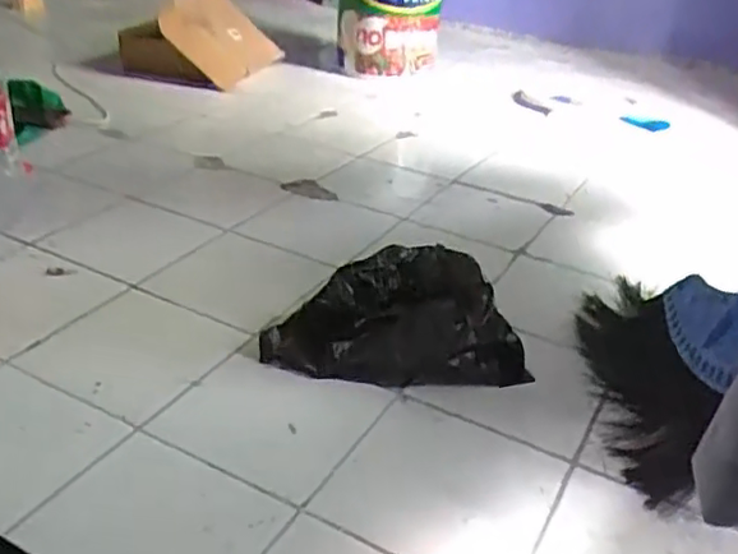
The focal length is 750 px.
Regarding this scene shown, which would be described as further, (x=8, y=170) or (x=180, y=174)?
(x=180, y=174)

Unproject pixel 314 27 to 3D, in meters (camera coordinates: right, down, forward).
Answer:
(-0.168, -0.772, 2.324)

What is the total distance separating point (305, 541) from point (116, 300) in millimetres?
459

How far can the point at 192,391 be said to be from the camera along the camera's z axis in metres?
0.827

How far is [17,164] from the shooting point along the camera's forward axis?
1.029 m

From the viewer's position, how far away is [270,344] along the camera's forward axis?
891mm

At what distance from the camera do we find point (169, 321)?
949mm

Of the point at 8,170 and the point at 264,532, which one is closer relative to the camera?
the point at 264,532

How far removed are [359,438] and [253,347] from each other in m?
0.187

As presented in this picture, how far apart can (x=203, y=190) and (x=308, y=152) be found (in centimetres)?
35.2

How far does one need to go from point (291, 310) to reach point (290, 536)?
0.346 metres

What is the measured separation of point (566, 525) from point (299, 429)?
28.2 cm

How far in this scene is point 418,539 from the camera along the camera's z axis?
69.0 cm

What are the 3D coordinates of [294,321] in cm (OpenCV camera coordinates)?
(-9.3, 5.5, 93.3)

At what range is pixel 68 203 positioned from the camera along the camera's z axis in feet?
4.027

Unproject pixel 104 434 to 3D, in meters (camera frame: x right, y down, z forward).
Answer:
(-0.274, 0.163, 0.777)

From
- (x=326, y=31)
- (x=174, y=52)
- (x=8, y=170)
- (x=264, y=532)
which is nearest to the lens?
(x=264, y=532)

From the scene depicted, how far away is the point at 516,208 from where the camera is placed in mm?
1359

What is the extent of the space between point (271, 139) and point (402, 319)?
2.704ft

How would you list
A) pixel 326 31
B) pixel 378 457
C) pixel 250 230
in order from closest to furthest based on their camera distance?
1. pixel 378 457
2. pixel 250 230
3. pixel 326 31

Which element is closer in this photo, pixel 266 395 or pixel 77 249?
pixel 266 395

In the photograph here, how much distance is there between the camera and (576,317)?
1.032 metres

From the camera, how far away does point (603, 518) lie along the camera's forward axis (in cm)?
71.1
